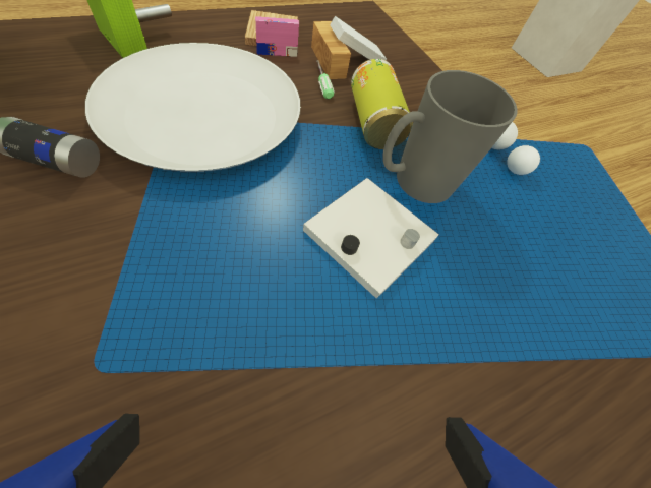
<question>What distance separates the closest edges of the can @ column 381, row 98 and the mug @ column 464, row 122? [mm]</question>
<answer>16 millimeters</answer>
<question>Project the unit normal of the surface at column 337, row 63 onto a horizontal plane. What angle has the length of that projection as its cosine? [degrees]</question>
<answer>0°</answer>
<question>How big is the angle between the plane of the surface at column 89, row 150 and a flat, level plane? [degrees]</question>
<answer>90°</answer>
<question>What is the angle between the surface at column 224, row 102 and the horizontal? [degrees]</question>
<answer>0°</answer>
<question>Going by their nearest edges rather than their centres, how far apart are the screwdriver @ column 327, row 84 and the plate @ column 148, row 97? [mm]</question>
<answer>52 millimeters</answer>
